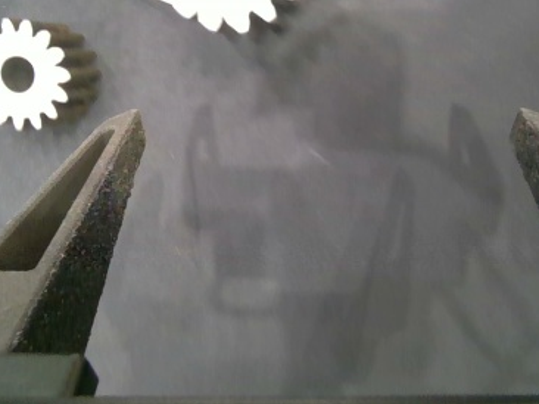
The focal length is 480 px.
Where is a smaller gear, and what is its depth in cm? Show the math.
Location: (36, 80)
Opposite edges: (28, 119), (39, 22)
Size in pixels = √((39 − 28)² + (119 − 22)²) = 98 px
True size ≈ 4.0 cm
Distance from the camera = focal length × true size / size in pixels = 480 × 4.0 / 98 = 19.6 cm
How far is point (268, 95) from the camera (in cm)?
19.9
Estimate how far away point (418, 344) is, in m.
0.209
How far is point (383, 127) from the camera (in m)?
0.195
